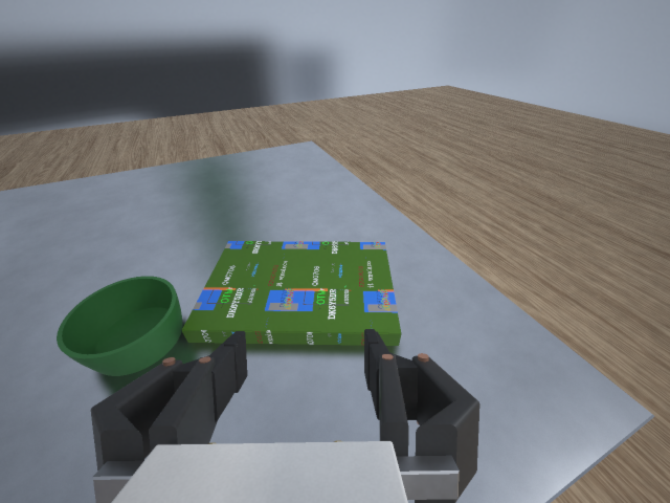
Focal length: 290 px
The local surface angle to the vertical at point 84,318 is 8 deg.
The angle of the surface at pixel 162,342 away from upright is 10 deg.
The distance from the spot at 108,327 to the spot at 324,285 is 10.5 inches.
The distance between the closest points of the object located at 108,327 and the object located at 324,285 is 0.3 inches.
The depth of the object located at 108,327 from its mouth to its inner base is 1.8 inches.
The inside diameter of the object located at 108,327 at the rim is 4.1 inches.
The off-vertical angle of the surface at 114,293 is 7 deg.
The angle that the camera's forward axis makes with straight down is 51 deg.
